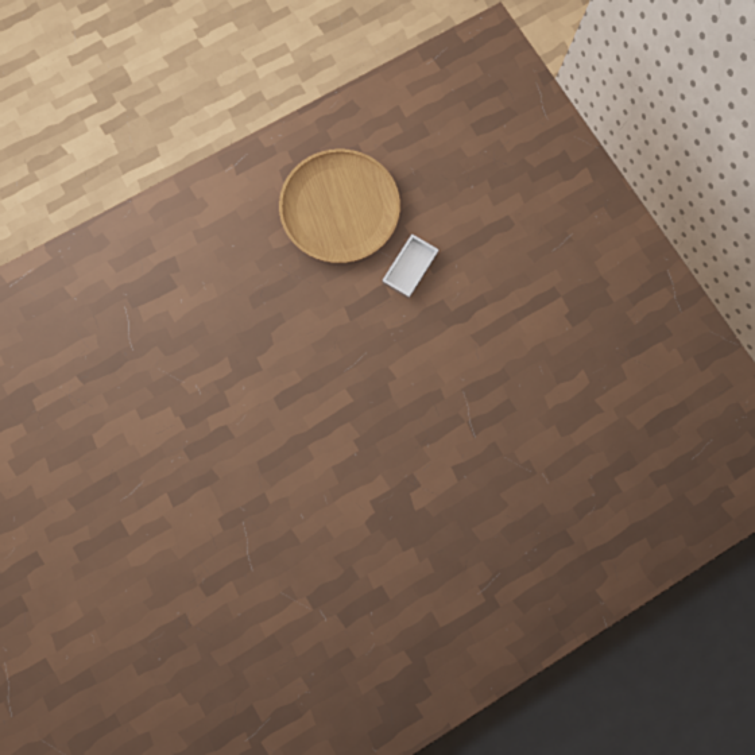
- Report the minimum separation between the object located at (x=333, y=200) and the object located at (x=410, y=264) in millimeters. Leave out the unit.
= 22
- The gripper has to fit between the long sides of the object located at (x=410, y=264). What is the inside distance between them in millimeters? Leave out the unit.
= 33
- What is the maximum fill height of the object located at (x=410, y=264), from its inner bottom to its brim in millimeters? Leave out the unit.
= 10
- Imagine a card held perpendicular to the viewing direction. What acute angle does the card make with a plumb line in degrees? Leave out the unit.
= 80
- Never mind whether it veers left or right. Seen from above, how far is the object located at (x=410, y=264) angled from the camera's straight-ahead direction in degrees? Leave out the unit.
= 28
